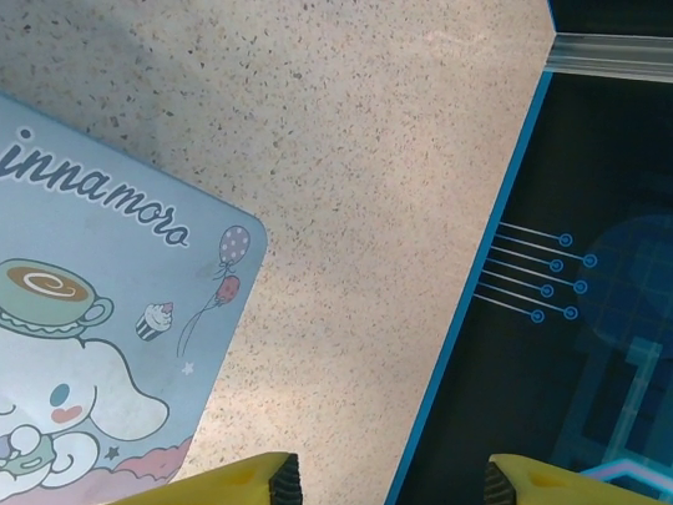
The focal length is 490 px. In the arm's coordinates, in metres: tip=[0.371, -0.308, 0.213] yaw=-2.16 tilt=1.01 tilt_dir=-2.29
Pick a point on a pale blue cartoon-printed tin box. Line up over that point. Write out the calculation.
Pale blue cartoon-printed tin box: at (122, 271)
Going straight down, the gripper lands at: (58, 291)
Error right in the picture ≈ 0.021 m
Error up in the picture ≈ -0.002 m
Picture right, in the arm's axes = (cos(yaw), sin(yaw)) = (cos(-2.16), sin(-2.16)) = (-0.556, -0.831)
Picture up, in the arm's axes = (-sin(yaw), cos(yaw)) = (0.831, -0.556)
Move = error right × picture right + error up × picture up = 0.021 × (-0.556, -0.831) + (-0.002) × (0.831, -0.556) = (-0.013, -0.016) m
New position = tip + move = (0.371, -0.308) + (-0.013, -0.016) = (0.358, -0.324) m
Distance to move = √((-0.013)² + (-0.016)²) = 0.021 m
Already lined up (within 0.02 m)? 0.021 ≥ 0.02, so no
